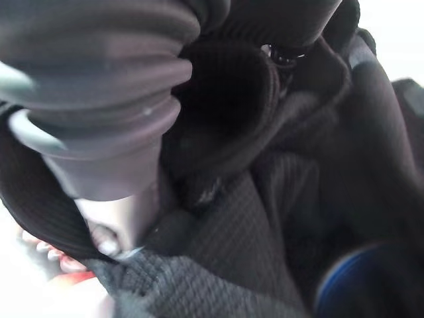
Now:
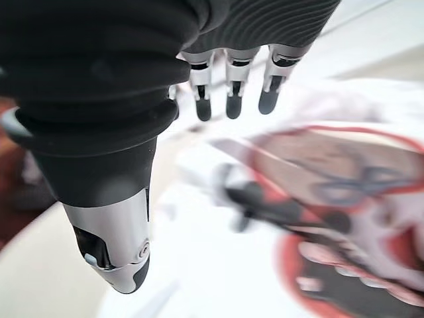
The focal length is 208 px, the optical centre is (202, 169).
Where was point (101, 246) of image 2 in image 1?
on the gripper
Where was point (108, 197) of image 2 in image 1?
on the gripper
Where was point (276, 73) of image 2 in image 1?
moved
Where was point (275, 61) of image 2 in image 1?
on the gripper
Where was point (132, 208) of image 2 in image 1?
on the gripper
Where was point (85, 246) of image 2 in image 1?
on the gripper
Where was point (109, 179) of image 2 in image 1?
on the gripper
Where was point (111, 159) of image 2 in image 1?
on the gripper
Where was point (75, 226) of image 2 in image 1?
on the gripper
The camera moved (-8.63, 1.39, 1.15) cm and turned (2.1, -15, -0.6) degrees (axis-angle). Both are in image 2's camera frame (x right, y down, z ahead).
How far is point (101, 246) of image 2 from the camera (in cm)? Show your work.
Same point in image 1: it moves with the camera, so can't triangulate
Estimated depth ≈ 7.8 cm
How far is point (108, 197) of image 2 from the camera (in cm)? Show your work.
Same point in image 1: it moves with the camera, so can't triangulate
Estimated depth ≈ 6.8 cm
